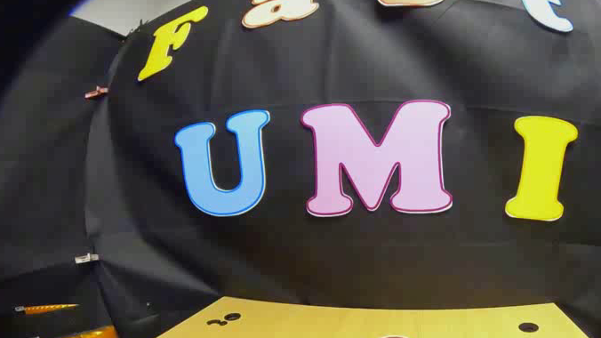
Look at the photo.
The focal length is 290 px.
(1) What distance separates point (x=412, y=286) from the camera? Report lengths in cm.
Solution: 68.2 centimetres.
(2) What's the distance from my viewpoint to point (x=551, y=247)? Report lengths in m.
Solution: 0.518 metres.
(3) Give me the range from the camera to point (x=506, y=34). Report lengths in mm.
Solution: 558 millimetres.
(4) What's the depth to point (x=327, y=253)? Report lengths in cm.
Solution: 75.6 centimetres.
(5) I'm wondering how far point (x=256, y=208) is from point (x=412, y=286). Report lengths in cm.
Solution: 50.7 centimetres.
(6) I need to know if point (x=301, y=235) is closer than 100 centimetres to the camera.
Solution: Yep.
